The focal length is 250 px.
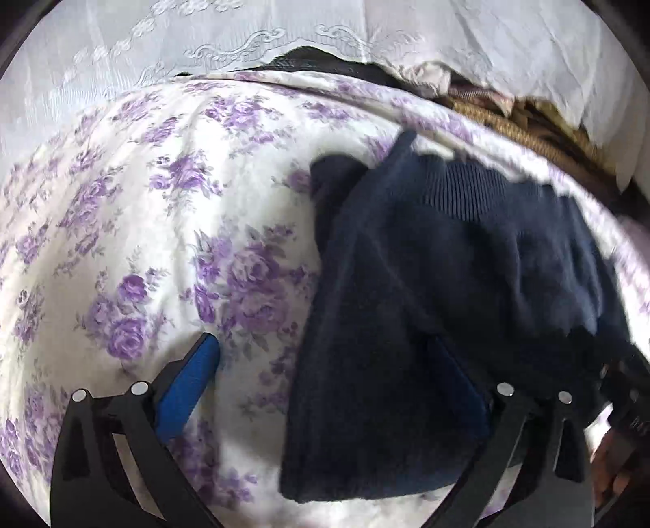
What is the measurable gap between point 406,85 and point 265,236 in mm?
397

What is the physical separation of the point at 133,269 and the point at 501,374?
20.3 cm

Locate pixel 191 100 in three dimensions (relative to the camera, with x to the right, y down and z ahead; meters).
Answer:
(-0.136, -0.176, 0.192)

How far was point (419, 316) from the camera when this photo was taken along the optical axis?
10.8 cm

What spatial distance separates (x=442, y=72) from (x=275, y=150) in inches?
14.12

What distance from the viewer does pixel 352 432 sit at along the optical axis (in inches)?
3.22

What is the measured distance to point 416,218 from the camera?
14.1 cm

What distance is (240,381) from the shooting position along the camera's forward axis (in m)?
0.096

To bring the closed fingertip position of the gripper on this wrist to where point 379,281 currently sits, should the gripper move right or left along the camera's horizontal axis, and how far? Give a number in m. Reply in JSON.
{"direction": "right", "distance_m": 0.027}

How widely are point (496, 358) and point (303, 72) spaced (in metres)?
0.375

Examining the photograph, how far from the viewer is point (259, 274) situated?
129mm

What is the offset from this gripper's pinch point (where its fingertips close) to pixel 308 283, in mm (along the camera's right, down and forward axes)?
(-6, -26, 3)

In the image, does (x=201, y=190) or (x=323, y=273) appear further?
(x=201, y=190)

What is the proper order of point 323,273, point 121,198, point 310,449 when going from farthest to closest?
1. point 121,198
2. point 323,273
3. point 310,449

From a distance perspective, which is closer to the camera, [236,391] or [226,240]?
[236,391]

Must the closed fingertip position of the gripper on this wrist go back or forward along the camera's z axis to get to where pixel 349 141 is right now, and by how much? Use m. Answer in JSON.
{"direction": "forward", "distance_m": 0.064}

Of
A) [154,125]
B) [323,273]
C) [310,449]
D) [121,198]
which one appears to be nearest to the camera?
[310,449]

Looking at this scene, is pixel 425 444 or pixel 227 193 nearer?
pixel 425 444

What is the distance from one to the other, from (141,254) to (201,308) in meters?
0.049

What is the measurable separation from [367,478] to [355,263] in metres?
0.096

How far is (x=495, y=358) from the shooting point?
9.9 cm

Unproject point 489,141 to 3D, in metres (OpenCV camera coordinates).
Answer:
(0.181, -0.135, 0.195)

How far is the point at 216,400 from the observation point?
8.9 cm

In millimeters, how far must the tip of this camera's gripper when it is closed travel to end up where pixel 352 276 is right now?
39

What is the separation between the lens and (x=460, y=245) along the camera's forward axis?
133 millimetres

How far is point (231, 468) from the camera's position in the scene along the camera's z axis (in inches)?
2.82

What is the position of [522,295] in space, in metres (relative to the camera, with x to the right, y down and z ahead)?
(0.122, 0.017, 0.113)
